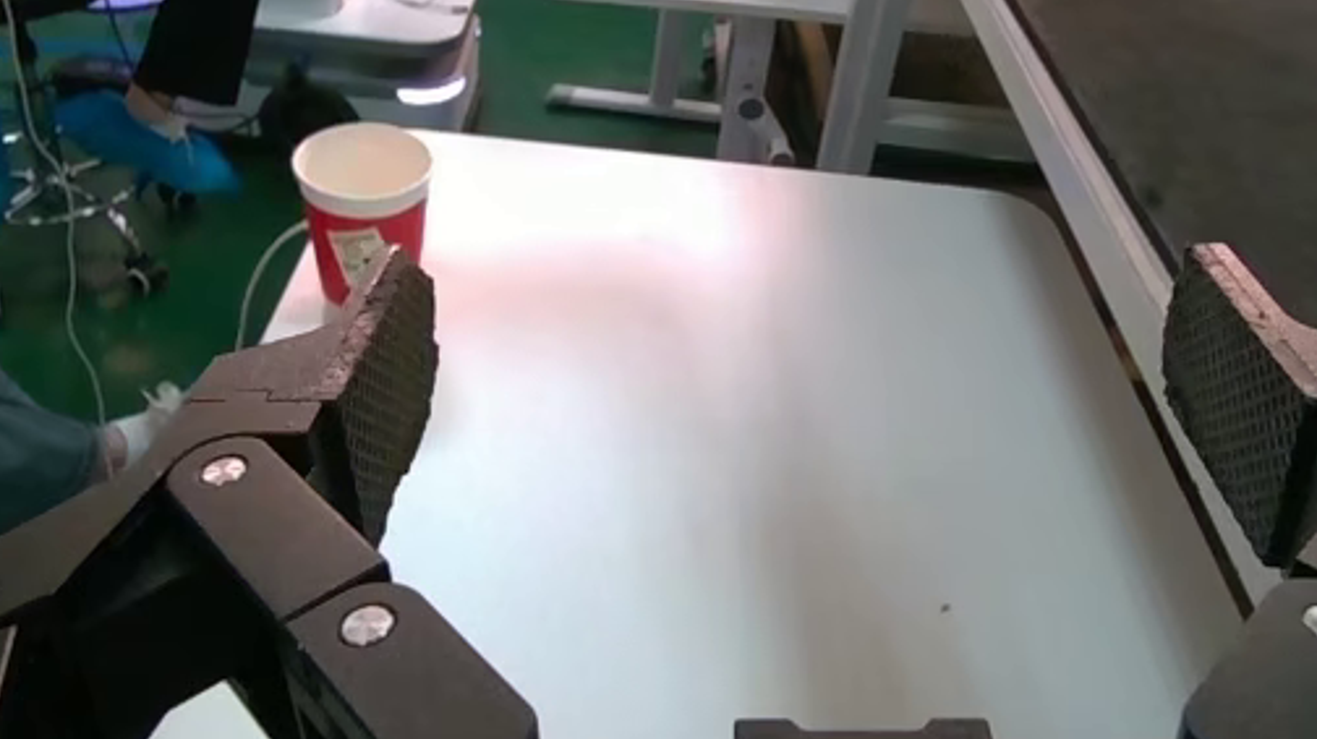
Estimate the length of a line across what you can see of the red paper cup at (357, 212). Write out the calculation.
Actual span ~ 7.3 cm
Edges: (310, 224), (426, 195)
Span in pixels = sqrt((426 - 310)**2 + (224 - 195)**2) = 120 px
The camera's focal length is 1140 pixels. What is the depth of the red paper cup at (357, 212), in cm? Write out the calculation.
Distance = focal length * actual span / span in pixels = 1140 * 7.3 / 120 = 69.3 cm
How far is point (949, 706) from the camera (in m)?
0.555
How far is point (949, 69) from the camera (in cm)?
122.7
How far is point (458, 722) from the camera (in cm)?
7.3
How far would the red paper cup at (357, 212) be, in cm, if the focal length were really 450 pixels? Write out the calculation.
Distance = focal length * actual span / span in pixels = 450 * 7.3 / 120 = 27.4 cm
